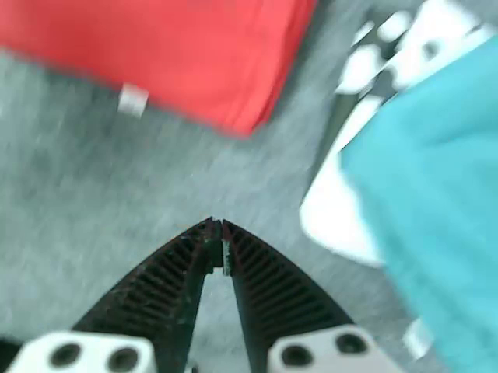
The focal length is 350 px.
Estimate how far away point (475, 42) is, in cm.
17.6
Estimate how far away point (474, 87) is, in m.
0.170
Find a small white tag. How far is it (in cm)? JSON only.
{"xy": [134, 97], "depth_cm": 20.8}
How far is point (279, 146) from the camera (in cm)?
21.9
